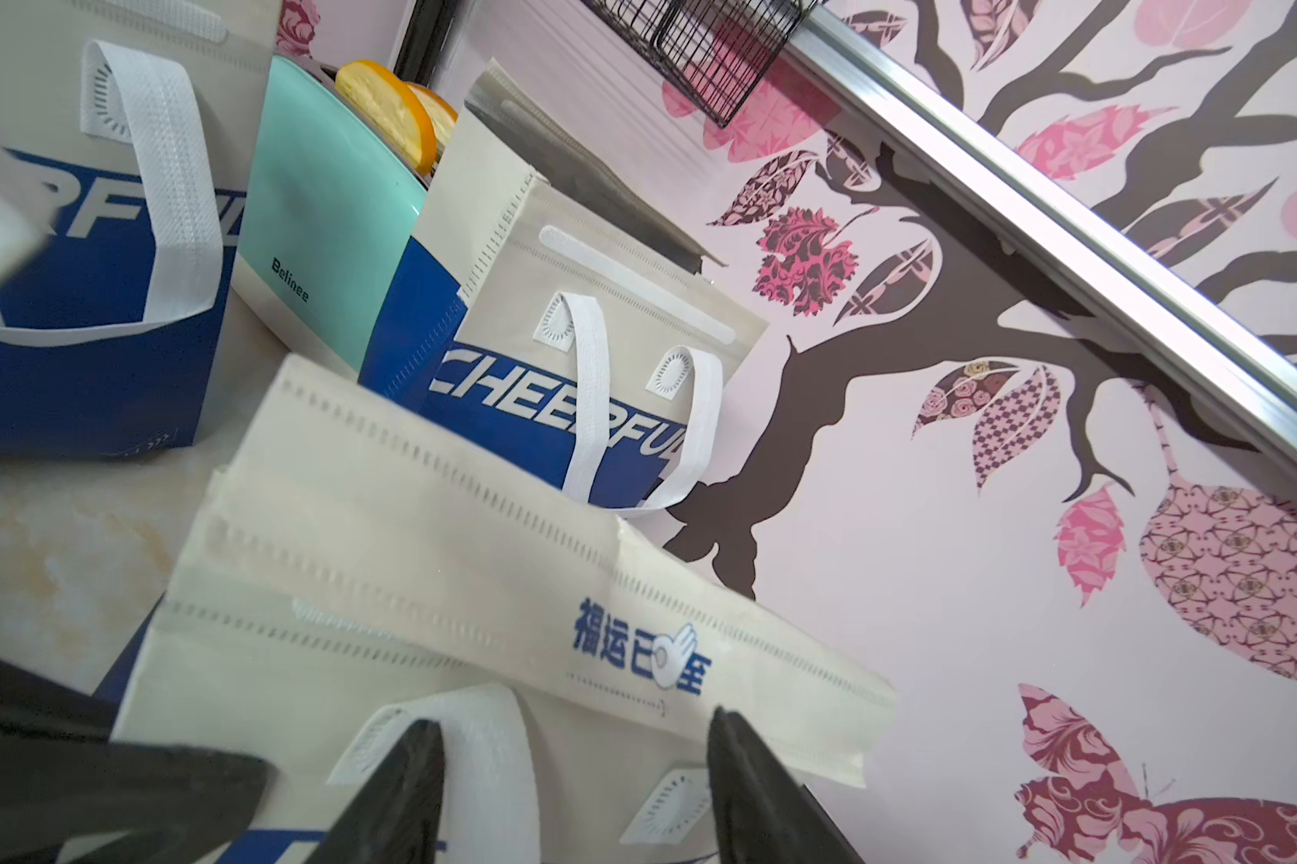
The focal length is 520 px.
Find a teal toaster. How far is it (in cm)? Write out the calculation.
Position in the image: (332, 191)
Endpoints: (271, 329), (355, 112)
Size in pixels = √((355 − 271)² + (329 − 112)²) = 233 px
True size ≈ 18.4 cm
Depth = focal length × true size ÷ size in pixels = 520 × 18.4 ÷ 233 = 41.1 cm
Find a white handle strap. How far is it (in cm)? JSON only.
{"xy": [161, 111], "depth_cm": 20.3}
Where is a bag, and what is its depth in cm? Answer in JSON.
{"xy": [68, 366], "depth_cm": 26.8}
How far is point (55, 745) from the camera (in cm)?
8.7
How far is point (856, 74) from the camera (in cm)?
38.5
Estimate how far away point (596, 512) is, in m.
0.12
